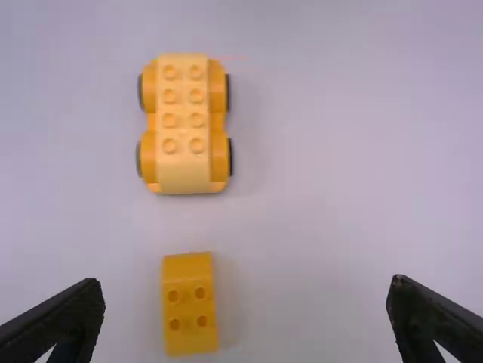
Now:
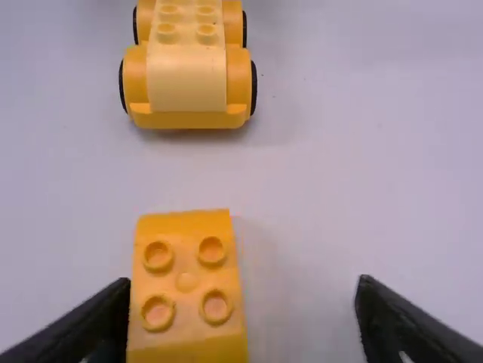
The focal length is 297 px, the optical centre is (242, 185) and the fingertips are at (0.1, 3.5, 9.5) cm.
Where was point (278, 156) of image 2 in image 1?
[248, 206]
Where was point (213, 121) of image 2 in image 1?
[202, 188]
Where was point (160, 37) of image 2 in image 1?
[165, 150]
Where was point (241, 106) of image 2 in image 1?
[220, 182]
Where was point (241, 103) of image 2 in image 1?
[220, 180]
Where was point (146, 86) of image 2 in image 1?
[156, 174]
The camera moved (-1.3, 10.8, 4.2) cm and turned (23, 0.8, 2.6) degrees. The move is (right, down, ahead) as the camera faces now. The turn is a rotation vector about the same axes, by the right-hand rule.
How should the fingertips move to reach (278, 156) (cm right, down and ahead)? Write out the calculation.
Match in image 1: (248, 206)
Lens distortion: small
Without the rotation = (248, 206) rotated by (-23, -0.8, -2.6) degrees = (248, 336)
Parallax in y = 336 - 156 = 180 px
Pixels from centre = 336 - 185 = 151 px
Depth = (focal length * move down - pixels from centre * move ahead) / parallax = (297 * 10.8 - 151 * 4.2) / 180 = (3207.6 - 634.2) / 180 = 2573.4 / 180 = 14.3 cm
Right of the camera = (x - centre x) * depth / focal length = (278 - 242) * 14.3 / 297 = 1.7 cm
Down from the camera = (y - centre y) * depth / focal length = (156 - 185) * 14.3 / 297 = -1.4 cm
From the fingertips = (right, down, depth) - fingertips = (1.7, -1.4, 14.3) - (0.1, 3.5, 9.5) = (1.6, -4.9, 4.8) cm
Is that point where the fingertips would close? no
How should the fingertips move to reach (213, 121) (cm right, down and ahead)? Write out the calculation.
Match in image 1: (202, 188)
Lens distortion: small
Without the rotation = (202, 188) rotated by (-23, -0.8, -2.6) degrees = (197, 317)
Parallax in y = 317 - 121 = 196 px
Pixels from centre = 317 - 185 = 132 px
Depth = (focal length * move down - pixels from centre * move ahead) / parallax = (297 * 10.8 - 132 * 4.2) / 196 = (3207.6 - 554.4) / 196 = 2653.2 / 196 = 13.5 cm
Right of the camera = (x - centre x) * depth / focal length = (213 - 242) * 13.5 / 297 = -1.3 cm
Down from the camera = (y - centre y) * depth / focal length = (121 - 185) * 13.5 / 297 = -2.9 cm
From the fingertips = (right, down, depth) - fingertips = (-1.3, -2.9, 13.5) - (0.1, 3.5, 9.5) = (-1.4, -6.4, 4.0) cm
Is that point where the fingertips would close? no
